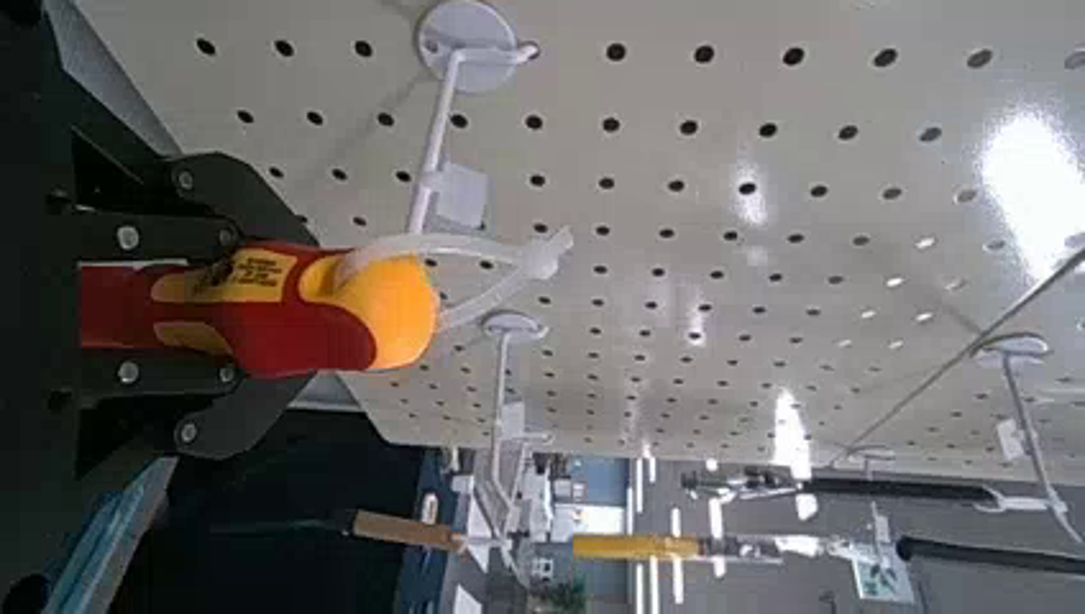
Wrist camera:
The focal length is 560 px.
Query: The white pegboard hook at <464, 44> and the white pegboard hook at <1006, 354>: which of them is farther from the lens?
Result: the white pegboard hook at <1006, 354>
